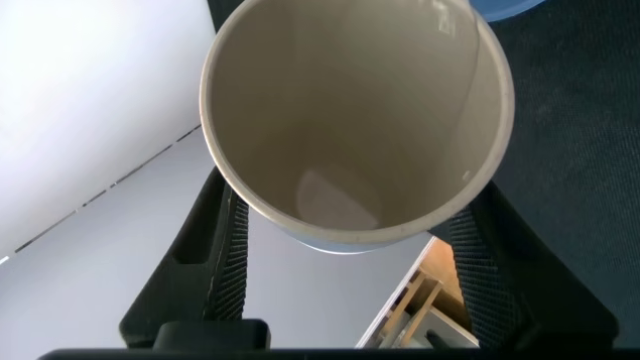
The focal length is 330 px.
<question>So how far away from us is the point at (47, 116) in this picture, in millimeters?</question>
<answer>367 mm</answer>
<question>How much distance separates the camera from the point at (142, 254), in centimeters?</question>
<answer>44 cm</answer>
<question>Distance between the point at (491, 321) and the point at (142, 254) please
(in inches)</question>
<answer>18 in</answer>
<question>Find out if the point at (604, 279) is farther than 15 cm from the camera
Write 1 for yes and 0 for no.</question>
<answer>1</answer>
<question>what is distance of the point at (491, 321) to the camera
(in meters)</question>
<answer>0.09 m</answer>
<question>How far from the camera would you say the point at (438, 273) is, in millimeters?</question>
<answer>2014 mm</answer>
